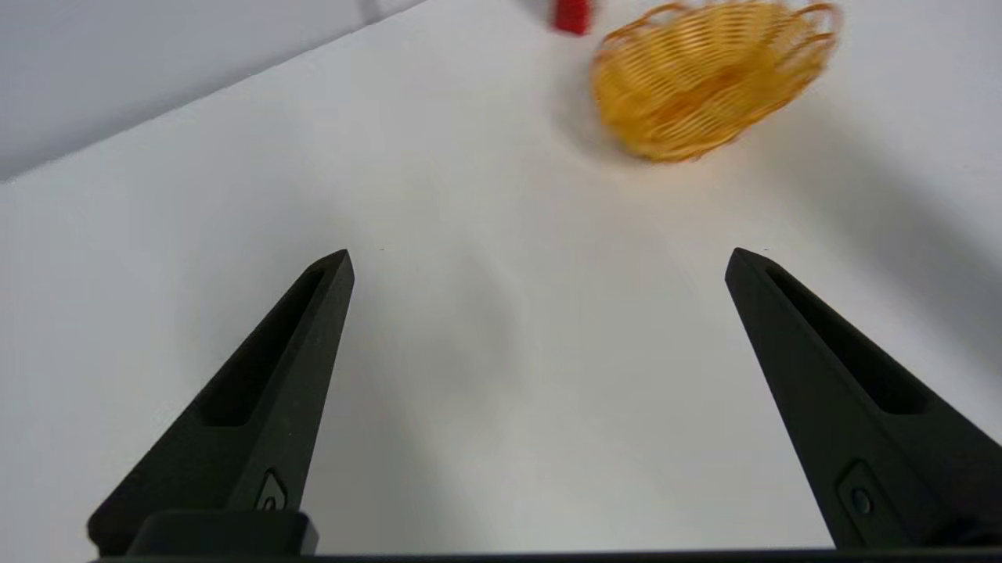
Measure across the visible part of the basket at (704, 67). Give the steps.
Real size ≈ 14.8 cm
Opposite edges: (593, 85), (816, 76)
Apparent size = sqrt((816 - 593)^2 + (85 - 76)^2) = 223 px
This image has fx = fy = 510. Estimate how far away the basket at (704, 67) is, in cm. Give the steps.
Distance = focal length * real size / apparent size = 510 * 14.8 / 223 = 33.8 cm
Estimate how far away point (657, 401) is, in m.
0.290
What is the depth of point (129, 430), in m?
0.306
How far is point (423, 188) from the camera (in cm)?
36.7
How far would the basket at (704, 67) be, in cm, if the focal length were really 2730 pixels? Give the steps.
Distance = focal length * real size / apparent size = 2730 * 14.8 / 223 = 181.2 cm
